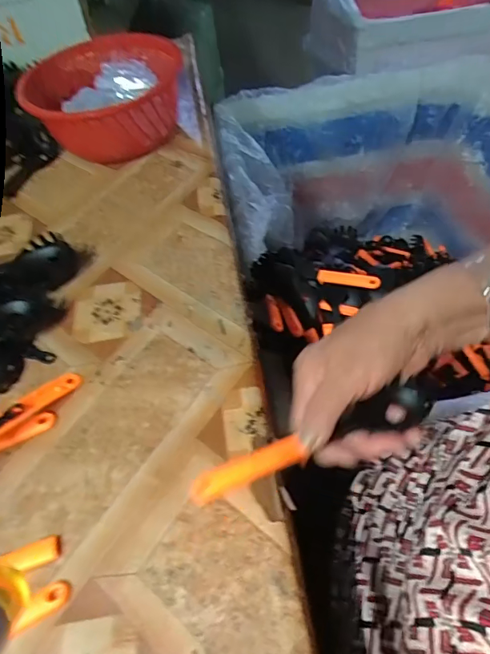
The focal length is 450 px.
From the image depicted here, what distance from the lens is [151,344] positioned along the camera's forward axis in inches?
14.49

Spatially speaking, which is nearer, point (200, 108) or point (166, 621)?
point (166, 621)

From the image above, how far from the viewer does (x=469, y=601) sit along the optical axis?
0.22m

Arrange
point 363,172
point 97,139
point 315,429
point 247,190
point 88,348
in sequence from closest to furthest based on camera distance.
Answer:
point 315,429, point 88,348, point 97,139, point 247,190, point 363,172

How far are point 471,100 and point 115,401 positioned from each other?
3.674 feet

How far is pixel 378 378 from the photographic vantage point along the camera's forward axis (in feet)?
0.96

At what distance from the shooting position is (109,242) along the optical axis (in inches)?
17.50

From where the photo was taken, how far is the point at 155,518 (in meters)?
0.29

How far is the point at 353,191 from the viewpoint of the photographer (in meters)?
1.22

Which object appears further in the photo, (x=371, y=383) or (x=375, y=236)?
(x=375, y=236)

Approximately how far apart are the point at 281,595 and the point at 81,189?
452mm

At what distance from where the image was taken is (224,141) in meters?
0.94

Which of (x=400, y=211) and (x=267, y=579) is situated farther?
(x=400, y=211)

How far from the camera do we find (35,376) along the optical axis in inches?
14.23

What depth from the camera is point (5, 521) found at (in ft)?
0.97

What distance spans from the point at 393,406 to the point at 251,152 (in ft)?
2.38

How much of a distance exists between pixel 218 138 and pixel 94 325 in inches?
26.84

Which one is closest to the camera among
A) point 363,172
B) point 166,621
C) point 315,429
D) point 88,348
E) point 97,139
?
point 166,621

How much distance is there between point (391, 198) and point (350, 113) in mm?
290

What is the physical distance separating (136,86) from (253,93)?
618 mm

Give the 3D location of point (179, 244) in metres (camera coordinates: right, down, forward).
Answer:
(-0.063, -0.079, 0.435)

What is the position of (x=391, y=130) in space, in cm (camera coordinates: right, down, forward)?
(35.9, -48.3, 110.4)

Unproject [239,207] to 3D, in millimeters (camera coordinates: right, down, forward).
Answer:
(-9, -211, 791)
